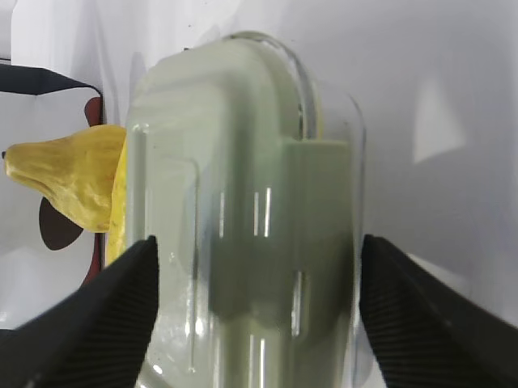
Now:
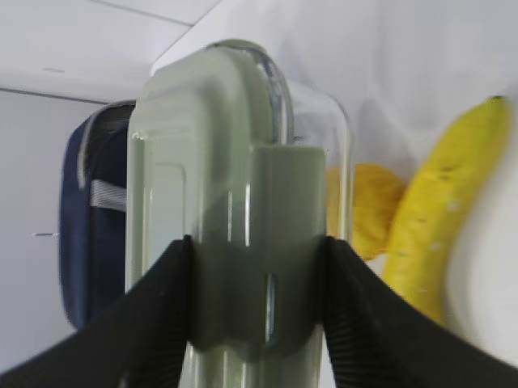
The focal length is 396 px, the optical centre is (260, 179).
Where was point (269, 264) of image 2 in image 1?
moved
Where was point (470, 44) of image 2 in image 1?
out of view
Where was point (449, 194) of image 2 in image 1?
hidden
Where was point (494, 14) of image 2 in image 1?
out of view
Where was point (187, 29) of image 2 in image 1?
out of view
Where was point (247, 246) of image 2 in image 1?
moved
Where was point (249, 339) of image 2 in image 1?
moved
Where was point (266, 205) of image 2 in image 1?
moved
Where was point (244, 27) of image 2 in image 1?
out of view
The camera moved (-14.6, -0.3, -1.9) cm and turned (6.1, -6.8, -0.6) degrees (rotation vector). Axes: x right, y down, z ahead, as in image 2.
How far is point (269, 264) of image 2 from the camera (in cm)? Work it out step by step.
Match in image 1: it moved, so can't triangulate
Depth ≈ 10.1 cm
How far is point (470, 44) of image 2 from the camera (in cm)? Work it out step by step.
Match in image 1: out of view, so can't triangulate
Depth ≈ 27.0 cm
